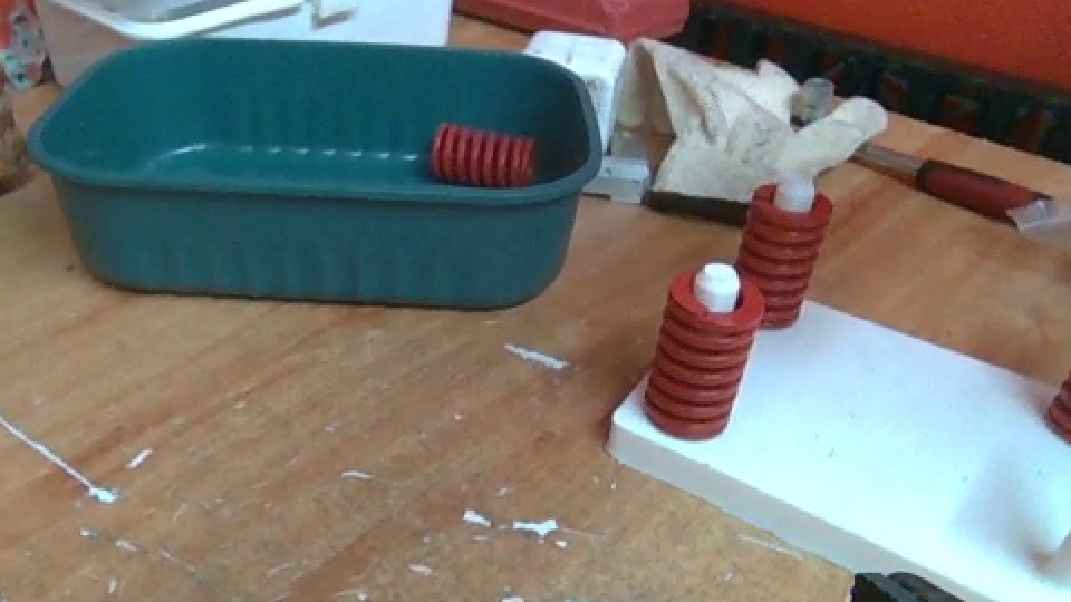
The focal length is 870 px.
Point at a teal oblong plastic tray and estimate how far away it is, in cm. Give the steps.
Location: (181, 199)
Opposite edges: (31, 155), (584, 185)
Apparent size = √((584 - 31)² + (185 - 155)²) = 554 px
Actual size ≈ 22.0 cm
Depth = focal length × actual size / apparent size = 870 × 22.0 / 554 = 34.5 cm
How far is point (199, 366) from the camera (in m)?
0.346
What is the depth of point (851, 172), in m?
0.500
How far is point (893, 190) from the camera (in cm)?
48.2
